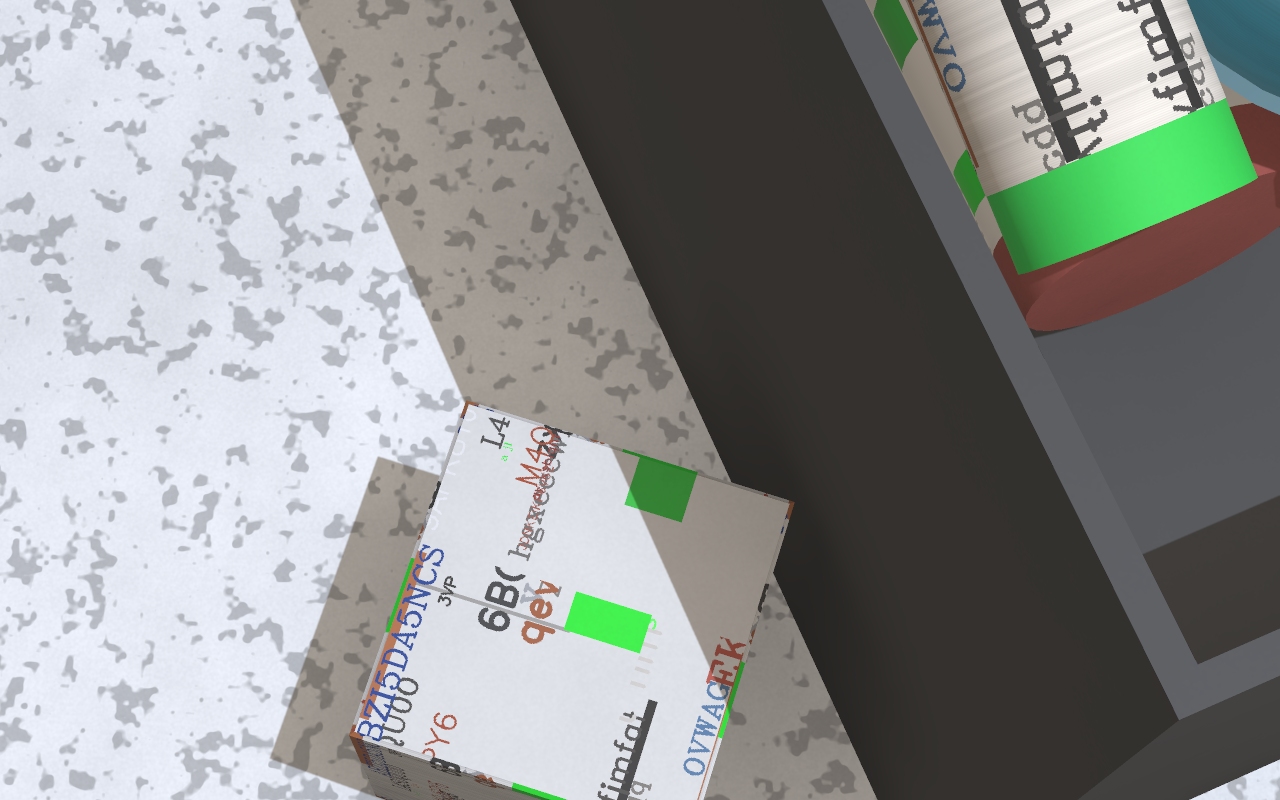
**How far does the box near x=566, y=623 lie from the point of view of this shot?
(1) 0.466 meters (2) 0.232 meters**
(1) 0.466 meters

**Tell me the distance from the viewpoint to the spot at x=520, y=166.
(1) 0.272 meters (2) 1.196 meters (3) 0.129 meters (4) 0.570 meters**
(4) 0.570 meters

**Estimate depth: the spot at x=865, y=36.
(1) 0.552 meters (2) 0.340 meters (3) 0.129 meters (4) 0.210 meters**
(2) 0.340 meters

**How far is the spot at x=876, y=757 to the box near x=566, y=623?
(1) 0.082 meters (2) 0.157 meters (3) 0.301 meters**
(1) 0.082 meters

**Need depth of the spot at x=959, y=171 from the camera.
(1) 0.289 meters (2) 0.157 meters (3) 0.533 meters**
(3) 0.533 meters

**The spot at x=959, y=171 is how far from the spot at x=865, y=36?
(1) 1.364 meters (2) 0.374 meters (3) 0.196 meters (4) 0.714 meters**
(3) 0.196 meters

